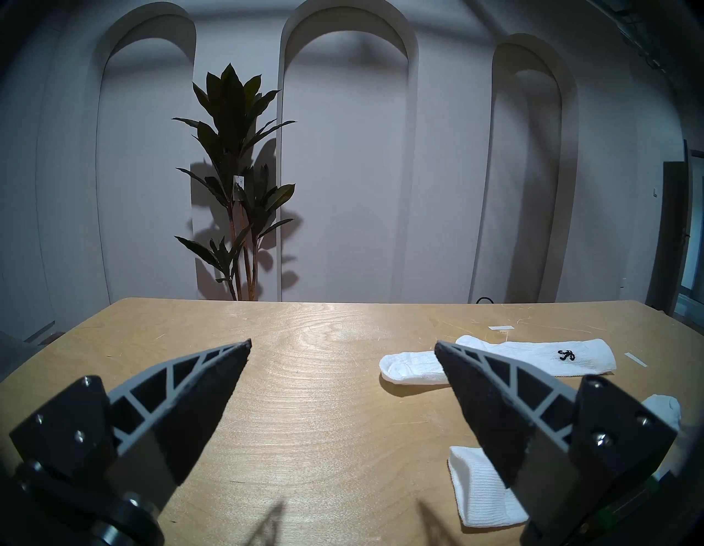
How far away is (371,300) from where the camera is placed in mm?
1932

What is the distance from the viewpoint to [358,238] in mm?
1811

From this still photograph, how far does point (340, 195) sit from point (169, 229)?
1.139 metres

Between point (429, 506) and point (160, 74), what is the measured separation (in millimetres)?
2241

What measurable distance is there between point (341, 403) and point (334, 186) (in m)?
1.616

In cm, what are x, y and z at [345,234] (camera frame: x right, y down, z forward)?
(-0.7, -24.7, 179.8)

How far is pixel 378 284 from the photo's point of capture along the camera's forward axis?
190.6 cm

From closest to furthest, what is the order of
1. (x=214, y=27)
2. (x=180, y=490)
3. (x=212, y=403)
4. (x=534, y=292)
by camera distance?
(x=212, y=403), (x=180, y=490), (x=214, y=27), (x=534, y=292)

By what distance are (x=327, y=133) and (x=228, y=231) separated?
2.803 ft

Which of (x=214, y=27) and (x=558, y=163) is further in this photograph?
(x=558, y=163)

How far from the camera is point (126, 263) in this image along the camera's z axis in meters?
1.659

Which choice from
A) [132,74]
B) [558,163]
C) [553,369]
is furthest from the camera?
[558,163]

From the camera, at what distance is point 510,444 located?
0.064 metres

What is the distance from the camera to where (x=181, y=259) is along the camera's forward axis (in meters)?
1.698

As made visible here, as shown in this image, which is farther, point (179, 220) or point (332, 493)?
point (179, 220)

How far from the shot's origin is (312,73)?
152.5 centimetres

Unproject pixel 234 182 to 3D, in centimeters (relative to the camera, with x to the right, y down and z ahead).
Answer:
(-56.5, -44.6, 130.1)

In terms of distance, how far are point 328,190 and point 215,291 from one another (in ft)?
3.154

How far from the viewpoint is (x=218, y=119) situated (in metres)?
1.115

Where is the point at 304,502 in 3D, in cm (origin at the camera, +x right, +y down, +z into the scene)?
(-2.8, 15.2, 15.5)

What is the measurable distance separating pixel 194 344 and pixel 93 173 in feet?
6.591

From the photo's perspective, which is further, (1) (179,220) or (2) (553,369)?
(1) (179,220)

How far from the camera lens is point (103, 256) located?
5.340 feet
